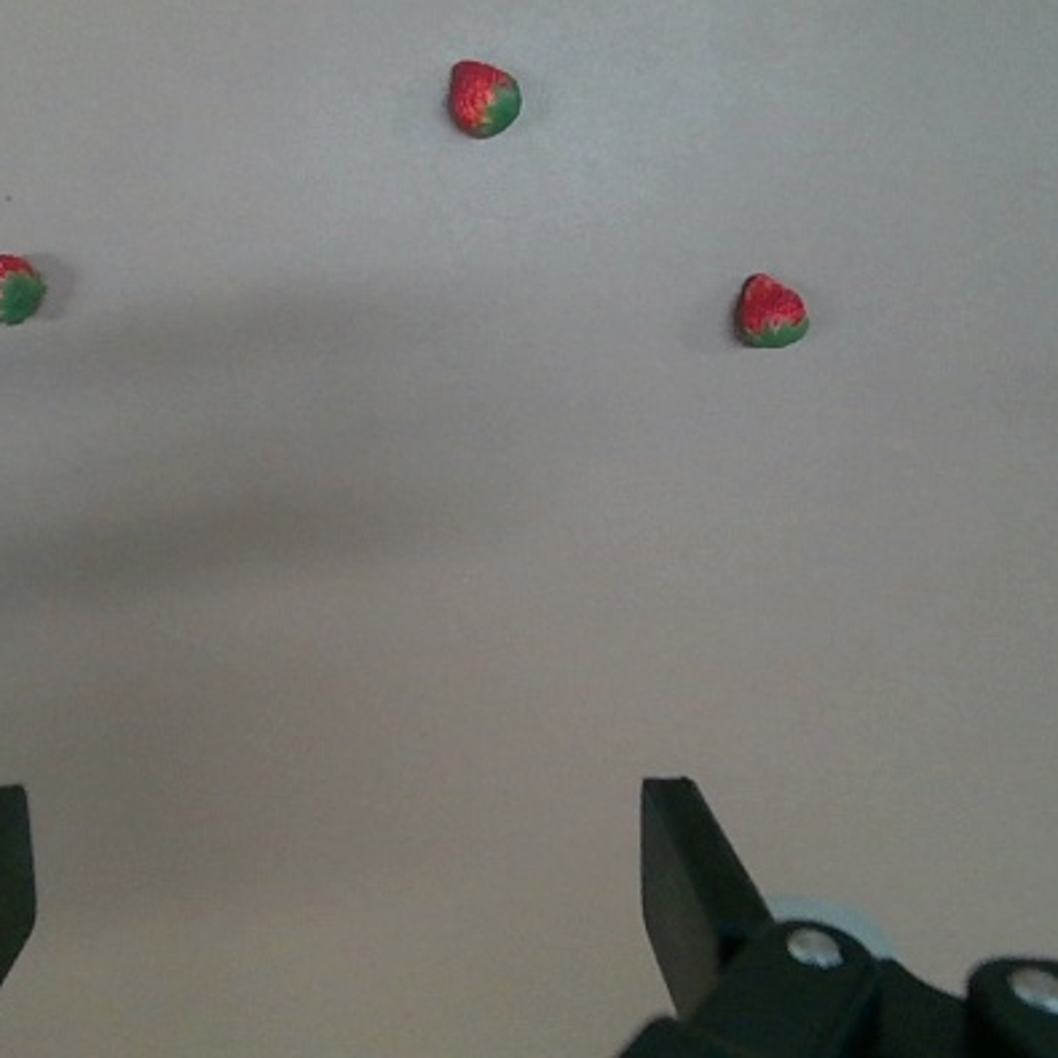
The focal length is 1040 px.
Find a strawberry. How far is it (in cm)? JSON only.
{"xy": [486, 100], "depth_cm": 47.5}
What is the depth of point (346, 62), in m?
0.495
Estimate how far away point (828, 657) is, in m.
0.562
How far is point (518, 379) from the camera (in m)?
0.528
